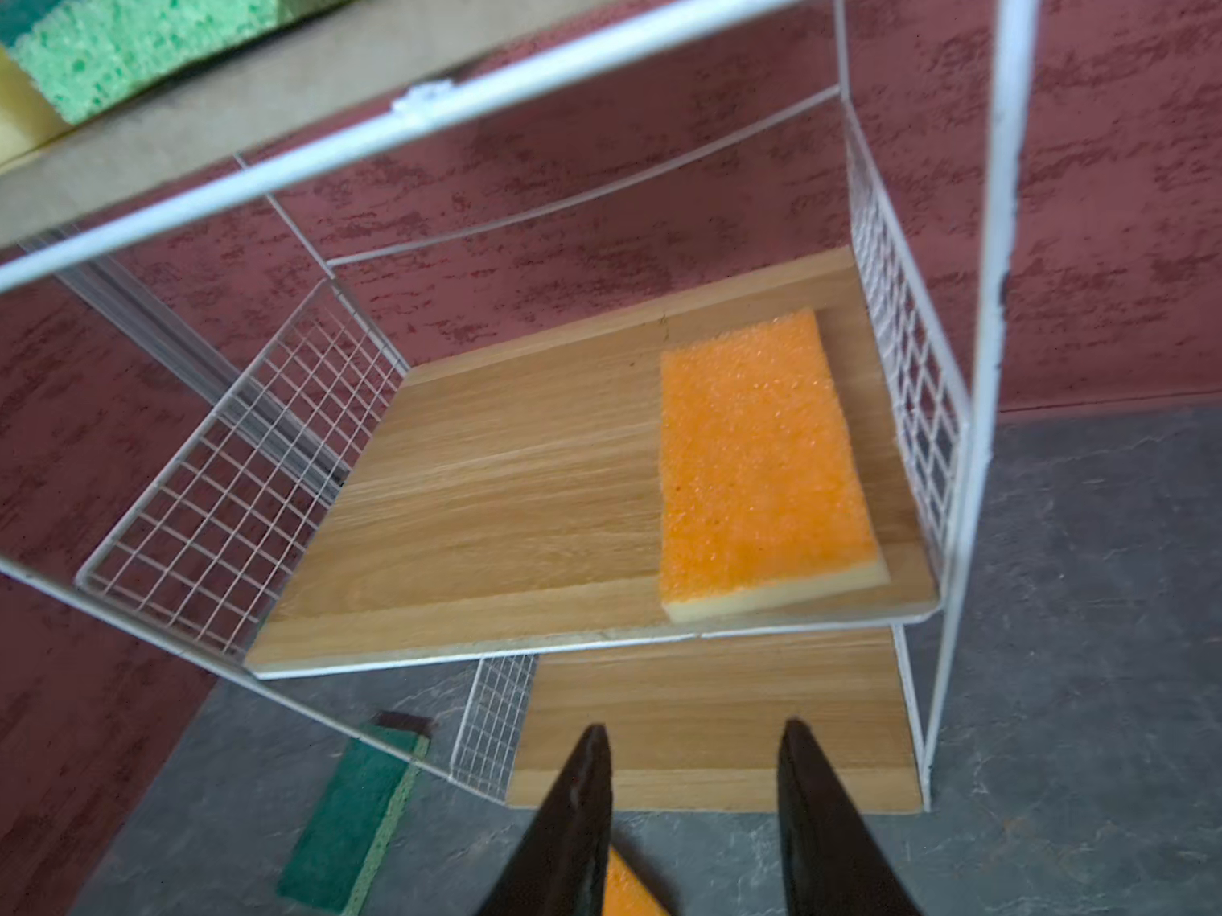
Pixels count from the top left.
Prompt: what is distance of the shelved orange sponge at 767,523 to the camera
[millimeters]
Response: 177 mm

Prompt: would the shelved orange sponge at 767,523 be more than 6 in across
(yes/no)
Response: no

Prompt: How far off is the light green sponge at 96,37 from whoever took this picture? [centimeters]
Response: 10.8 cm

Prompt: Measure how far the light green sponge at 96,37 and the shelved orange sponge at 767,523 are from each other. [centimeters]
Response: 18.9 cm

